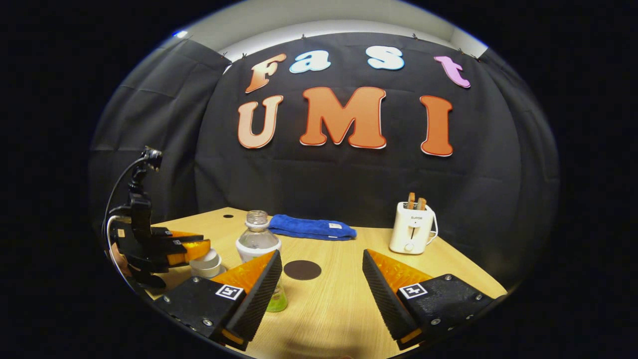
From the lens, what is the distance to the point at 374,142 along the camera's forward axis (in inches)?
19.86

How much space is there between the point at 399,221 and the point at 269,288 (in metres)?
0.37

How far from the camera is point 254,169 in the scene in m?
0.66

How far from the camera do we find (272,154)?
0.63 meters

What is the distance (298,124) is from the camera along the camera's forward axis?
1.911 ft

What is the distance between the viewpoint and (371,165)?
0.52m

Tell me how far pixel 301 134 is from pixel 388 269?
57.7cm

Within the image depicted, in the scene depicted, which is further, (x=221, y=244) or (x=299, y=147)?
(x=299, y=147)

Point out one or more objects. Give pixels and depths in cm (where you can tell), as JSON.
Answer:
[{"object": "coaster", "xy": [302, 269], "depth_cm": 30.5}, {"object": "water bottle", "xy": [257, 245]}, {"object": "teacup", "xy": [207, 263]}]

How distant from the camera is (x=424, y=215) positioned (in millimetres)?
327

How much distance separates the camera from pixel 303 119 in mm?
575

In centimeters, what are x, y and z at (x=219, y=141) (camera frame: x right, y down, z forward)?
(-55.1, -25.8, 71.2)

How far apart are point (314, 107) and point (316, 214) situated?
0.47 m

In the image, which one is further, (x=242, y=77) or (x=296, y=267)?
(x=242, y=77)

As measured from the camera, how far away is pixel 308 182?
59.8 centimetres

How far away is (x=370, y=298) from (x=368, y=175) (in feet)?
1.41

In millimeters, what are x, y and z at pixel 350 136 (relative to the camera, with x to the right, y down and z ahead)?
(105, -187, 525)

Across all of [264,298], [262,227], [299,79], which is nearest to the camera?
[264,298]
